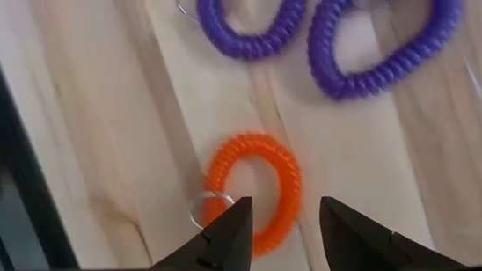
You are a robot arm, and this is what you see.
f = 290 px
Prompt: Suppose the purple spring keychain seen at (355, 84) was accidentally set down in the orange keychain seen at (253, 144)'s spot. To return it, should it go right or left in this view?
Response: right

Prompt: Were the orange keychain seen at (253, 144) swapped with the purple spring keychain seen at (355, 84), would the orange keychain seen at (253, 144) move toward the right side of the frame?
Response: yes

